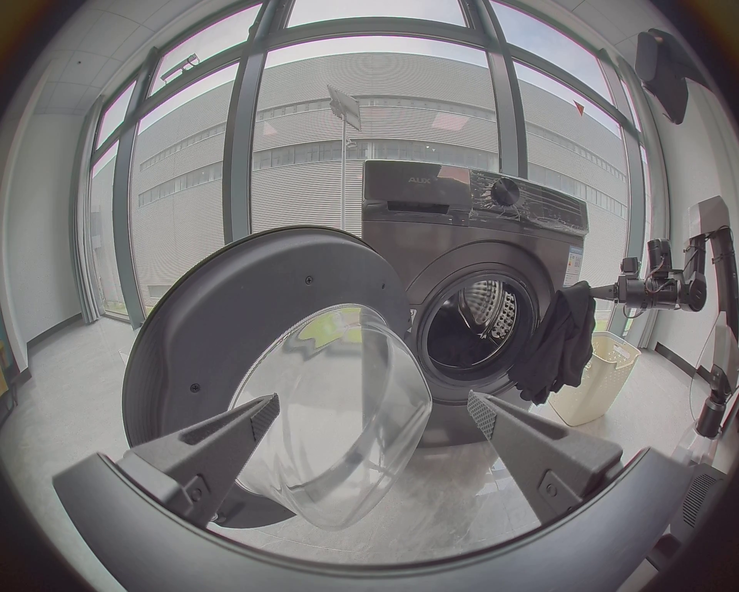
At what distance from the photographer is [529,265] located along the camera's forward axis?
0.388 metres

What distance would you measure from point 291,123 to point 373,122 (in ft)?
1.442

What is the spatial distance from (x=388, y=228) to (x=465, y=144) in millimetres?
900

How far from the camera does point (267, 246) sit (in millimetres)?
149

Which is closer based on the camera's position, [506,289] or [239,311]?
[239,311]

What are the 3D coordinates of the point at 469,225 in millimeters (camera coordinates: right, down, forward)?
(202, -142, 365)

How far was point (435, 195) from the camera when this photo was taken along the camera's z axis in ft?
1.142

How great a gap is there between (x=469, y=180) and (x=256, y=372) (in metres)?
0.460

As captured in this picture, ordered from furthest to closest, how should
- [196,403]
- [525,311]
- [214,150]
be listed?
1. [214,150]
2. [525,311]
3. [196,403]

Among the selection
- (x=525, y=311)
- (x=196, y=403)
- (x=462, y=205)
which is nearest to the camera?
(x=196, y=403)

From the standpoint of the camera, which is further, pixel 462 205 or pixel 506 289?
pixel 506 289

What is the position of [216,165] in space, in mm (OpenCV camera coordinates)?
(-847, -722, 818)

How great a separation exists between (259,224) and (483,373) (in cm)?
120.8

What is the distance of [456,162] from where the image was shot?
0.848m

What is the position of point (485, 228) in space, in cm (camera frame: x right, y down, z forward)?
(23.8, -13.9, 36.5)

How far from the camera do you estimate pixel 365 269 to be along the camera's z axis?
0.807 feet

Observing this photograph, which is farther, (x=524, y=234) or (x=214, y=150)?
(x=214, y=150)

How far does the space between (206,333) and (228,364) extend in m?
0.031

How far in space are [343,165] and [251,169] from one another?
1.784 feet

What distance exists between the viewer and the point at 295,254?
6.46 inches

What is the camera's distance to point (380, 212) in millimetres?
369

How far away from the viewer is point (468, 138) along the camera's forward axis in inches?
31.53

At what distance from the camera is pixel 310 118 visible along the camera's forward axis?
2.690 feet
